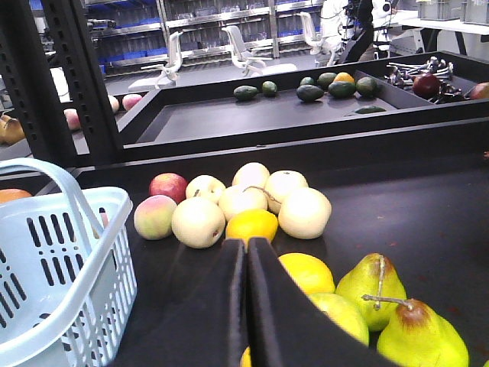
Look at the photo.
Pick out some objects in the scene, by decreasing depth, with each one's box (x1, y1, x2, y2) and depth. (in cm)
- yellow lemon: [334, 72, 355, 83], 136.7 cm
- red apple: [149, 173, 188, 204], 72.1 cm
- green apple: [232, 162, 270, 188], 69.7 cm
- green apple: [186, 174, 225, 203], 68.6 cm
- black tray: [76, 122, 489, 367], 66.7 cm
- green apple: [264, 171, 308, 214], 65.3 cm
- pink peach: [134, 195, 176, 240], 63.5 cm
- green apple: [218, 184, 267, 221], 62.9 cm
- green apple: [171, 196, 225, 248], 58.5 cm
- green apple: [278, 187, 332, 239], 56.7 cm
- yellow lemon: [225, 209, 278, 245], 56.5 cm
- white plastic basket: [0, 158, 136, 367], 54.7 cm
- yellow lemon: [278, 252, 335, 294], 44.2 cm
- green pear: [335, 253, 406, 332], 39.6 cm
- green apple: [308, 293, 369, 346], 36.6 cm
- green pear: [377, 299, 469, 367], 32.8 cm

